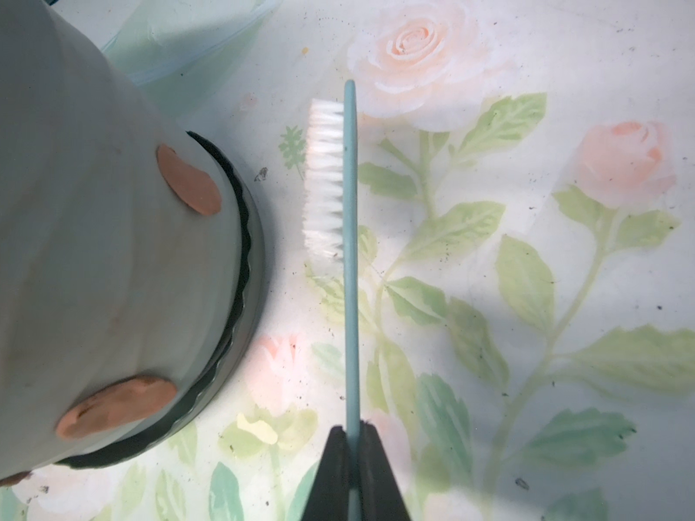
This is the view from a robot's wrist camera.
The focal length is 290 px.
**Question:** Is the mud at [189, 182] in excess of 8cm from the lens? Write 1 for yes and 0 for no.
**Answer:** 1

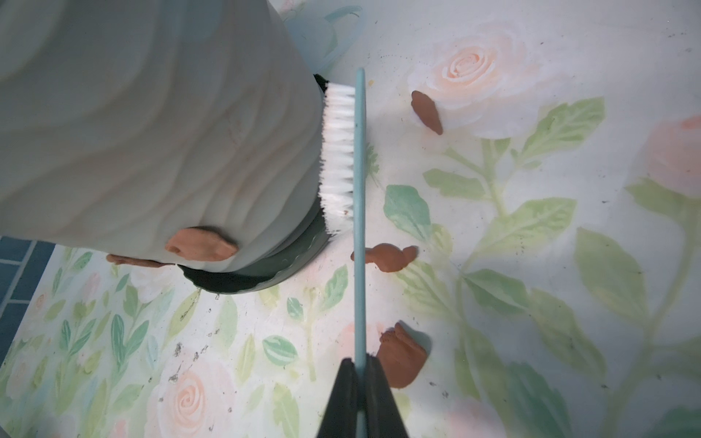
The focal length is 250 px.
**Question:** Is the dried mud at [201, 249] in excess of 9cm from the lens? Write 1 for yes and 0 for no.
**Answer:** 1

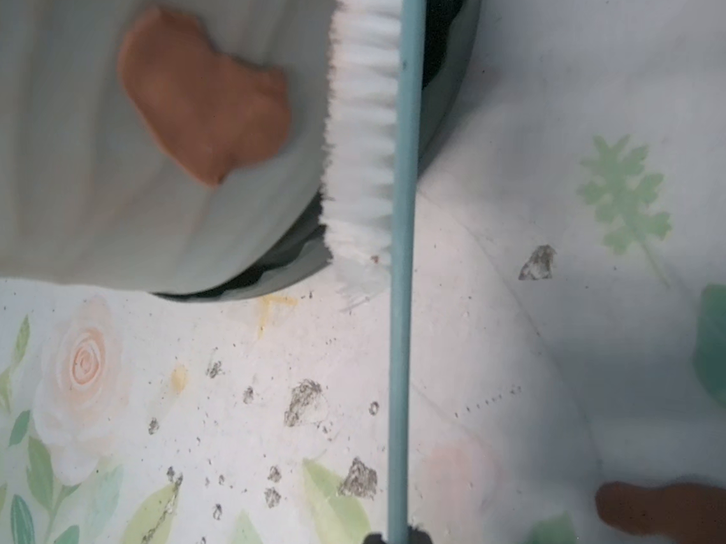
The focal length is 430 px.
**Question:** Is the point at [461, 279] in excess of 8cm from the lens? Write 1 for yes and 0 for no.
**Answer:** 1

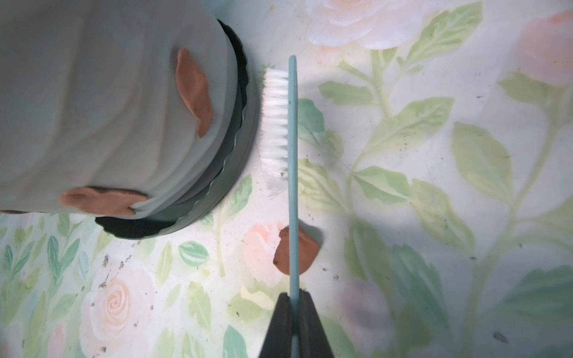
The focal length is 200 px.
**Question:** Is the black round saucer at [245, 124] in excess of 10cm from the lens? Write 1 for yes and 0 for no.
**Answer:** 1

